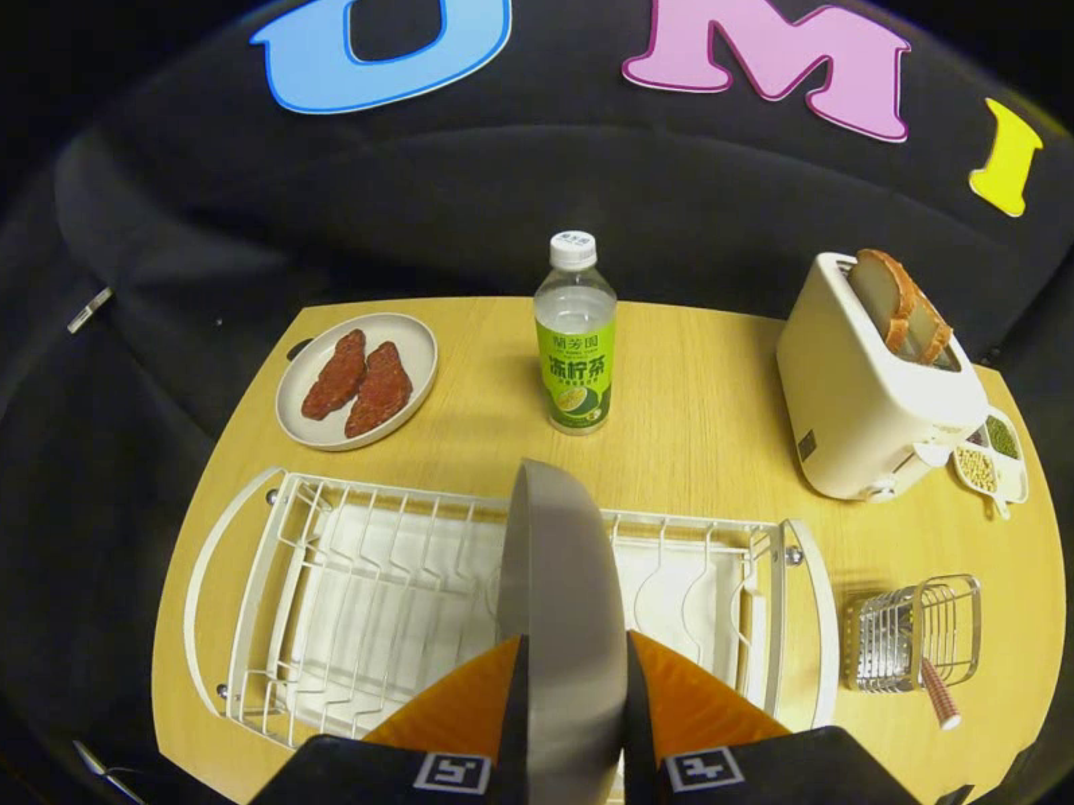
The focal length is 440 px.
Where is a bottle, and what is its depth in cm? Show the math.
Location: (575, 334)
Endpoints: (536, 331), (614, 331)
Size in the image = 614 - 536 = 78 px
Physical size ≈ 5.5 cm
Distance from the camera = focal length * physical size / size in the image = 440 * 5.5 / 78 = 31.0 cm
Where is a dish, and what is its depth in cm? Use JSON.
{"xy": [358, 380], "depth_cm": 43.2}
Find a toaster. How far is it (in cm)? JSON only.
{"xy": [870, 389], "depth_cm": 26.0}
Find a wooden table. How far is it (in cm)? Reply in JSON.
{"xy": [701, 411], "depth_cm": 42.9}
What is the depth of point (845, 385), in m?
0.295
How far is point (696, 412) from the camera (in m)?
0.429
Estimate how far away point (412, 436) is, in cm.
41.9
